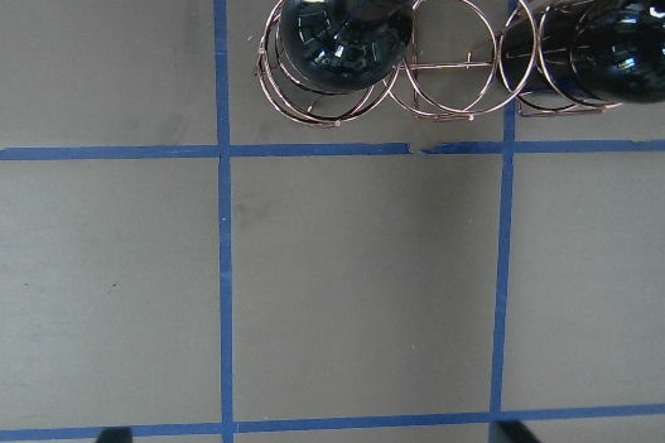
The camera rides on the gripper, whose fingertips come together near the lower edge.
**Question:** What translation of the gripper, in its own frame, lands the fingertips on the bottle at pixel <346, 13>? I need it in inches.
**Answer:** right: 1.0 inches, then up: 5.7 inches, then forward: 4.9 inches

